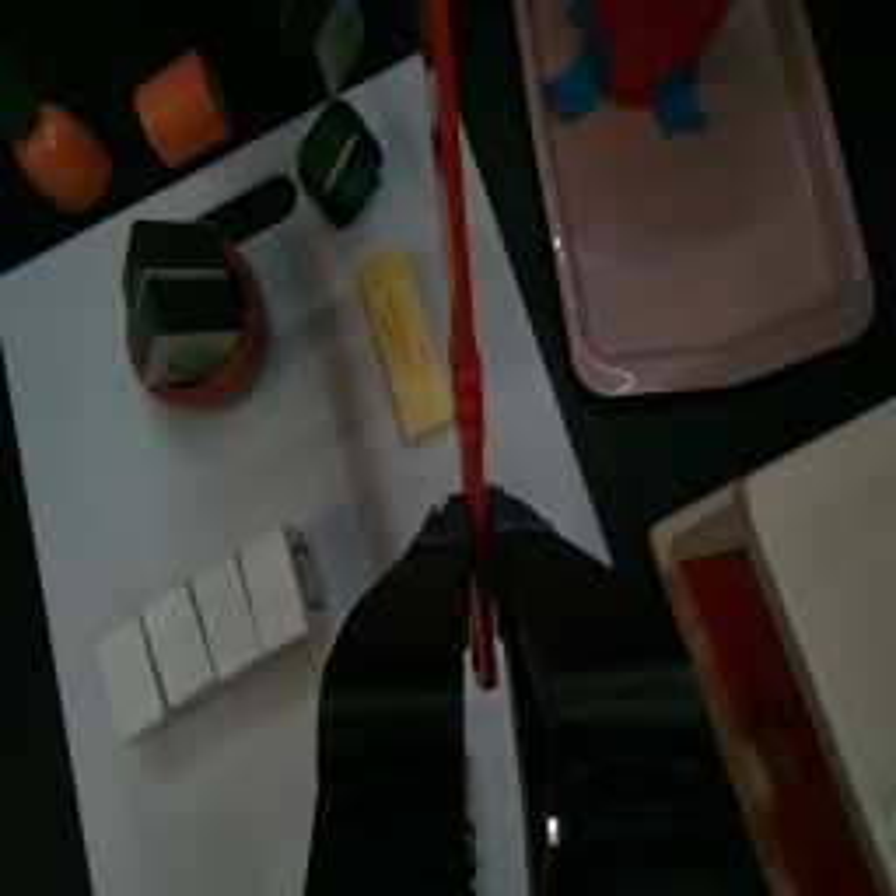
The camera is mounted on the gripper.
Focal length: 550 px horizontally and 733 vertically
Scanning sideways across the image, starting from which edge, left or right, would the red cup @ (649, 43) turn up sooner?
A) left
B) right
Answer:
B) right
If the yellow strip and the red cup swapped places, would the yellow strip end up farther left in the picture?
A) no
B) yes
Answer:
A) no
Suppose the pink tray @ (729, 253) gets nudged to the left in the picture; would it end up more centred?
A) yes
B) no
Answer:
A) yes
